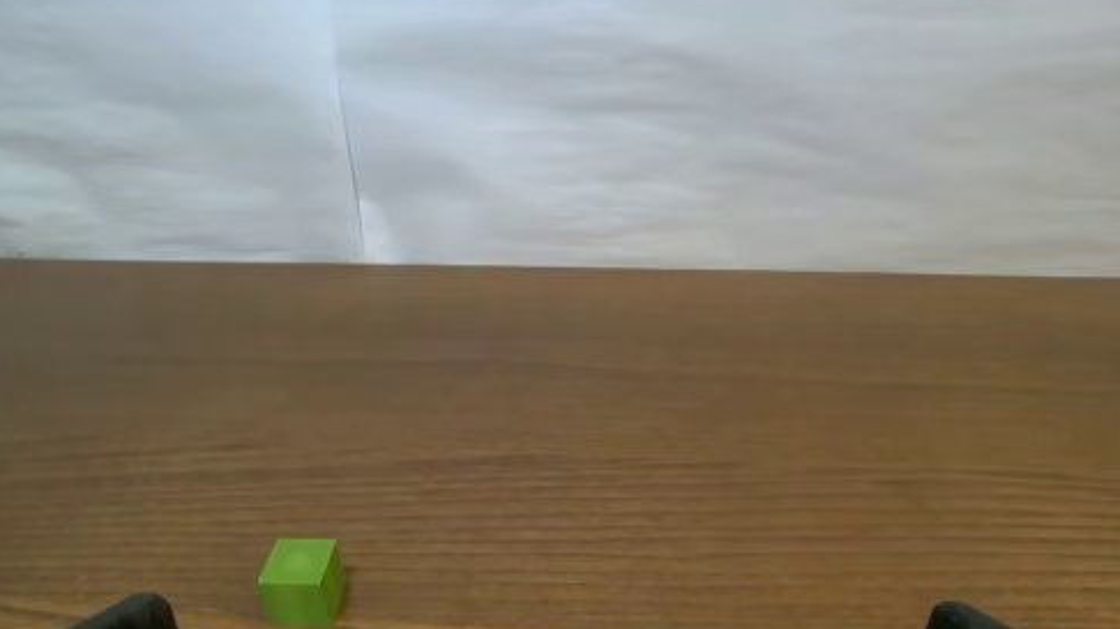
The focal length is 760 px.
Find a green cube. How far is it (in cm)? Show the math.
Location: (300, 581)
Endpoints: (259, 584), (344, 584)
Size in pixels = 344 - 259 = 85 px
Actual size ≈ 3.5 cm
Depth = focal length · actual size / size in pixels = 760 · 3.5 / 85 = 31.3 cm
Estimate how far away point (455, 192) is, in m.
0.621
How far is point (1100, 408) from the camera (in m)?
0.435
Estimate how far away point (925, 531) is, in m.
0.355
